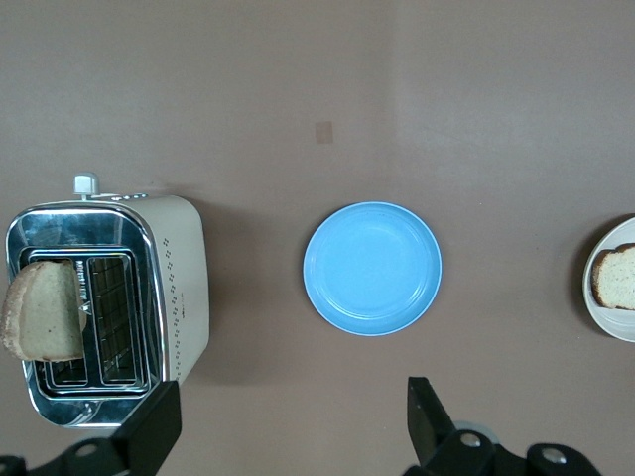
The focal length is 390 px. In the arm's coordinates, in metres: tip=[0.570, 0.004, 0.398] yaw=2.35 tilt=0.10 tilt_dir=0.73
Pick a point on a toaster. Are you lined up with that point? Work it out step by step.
Toaster: at (133, 247)
Where the gripper would land: (314, 235)
Gap right in the image ≈ -0.177 m
Gap up in the image ≈ 0.019 m (measured in the arm's xy plane; from this camera angle, the point appears below the landing spot)
Image right, in the arm's axes = (cos(yaw), sin(yaw)) = (cos(2.35), sin(2.35)) = (-0.703, 0.711)
Image up, in the arm's axes = (-sin(yaw), cos(yaw)) = (-0.711, -0.703)
Move = gap right · image right + gap up · image up = -0.177 · (-0.703, 0.711) + 0.019 · (-0.711, -0.703) = (0.111, -0.139) m
Goal = tip + move = (0.570, 0.004) + (0.111, -0.139) = (0.681, -0.135) m
Distance to move = √(0.111² + (-0.139)²) = 0.178 m
Lined up (within 0.02 m)? 0.178 ≥ 0.02, so no
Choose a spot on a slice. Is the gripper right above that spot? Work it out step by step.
Slice: at (43, 321)
Where the gripper would land: (314, 235)
Gap right in the image ≈ -0.261 m
Gap up in the image ≈ -0.049 m
Image right, in the arm's axes = (cos(yaw), sin(yaw)) = (cos(2.35), sin(2.35)) = (-0.703, 0.711)
Image up, in the arm's axes = (-sin(yaw), cos(yaw)) = (-0.711, -0.703)
Move = gap right · image right + gap up · image up = -0.261 · (-0.703, 0.711) + (-0.049) · (-0.711, -0.703) = (0.218, -0.151) m
Goal = tip + move = (0.570, 0.004) + (0.218, -0.151) = (0.788, -0.147) m
Distance to move = √(0.218² + (-0.151)²) = 0.265 m
Lined up (within 0.02 m)? 0.265 ≥ 0.02, so no
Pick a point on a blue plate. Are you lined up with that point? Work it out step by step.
Blue plate: at (373, 255)
Where the gripper would land: (314, 235)
Gap right in the image ≈ 0.085 m
Gap up in the image ≈ -0.032 m
Image right, in the arm's axes = (cos(yaw), sin(yaw)) = (cos(2.35), sin(2.35)) = (-0.703, 0.711)
Image up, in the arm's axes = (-sin(yaw), cos(yaw)) = (-0.711, -0.703)
Move = gap right · image right + gap up · image up = 0.085 · (-0.703, 0.711) + (-0.032) · (-0.711, -0.703) = (-0.037, 0.083) m
Goal = tip + move = (0.570, 0.004) + (-0.037, 0.083) = (0.533, 0.087) m
Distance to move = √((-0.037)² + 0.083²) = 0.091 m
Lined up (within 0.02 m)? 0.091 ≥ 0.02, so no
